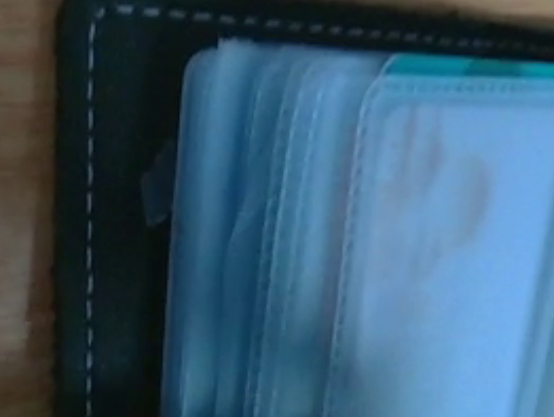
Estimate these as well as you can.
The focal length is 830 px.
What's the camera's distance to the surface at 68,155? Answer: 8.7 centimetres
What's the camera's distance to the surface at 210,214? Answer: 8.8 centimetres
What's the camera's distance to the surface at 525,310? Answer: 11.7 centimetres
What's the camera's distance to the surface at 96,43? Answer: 8.5 centimetres
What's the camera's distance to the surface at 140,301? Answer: 9.2 centimetres
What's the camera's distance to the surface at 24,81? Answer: 8.5 centimetres
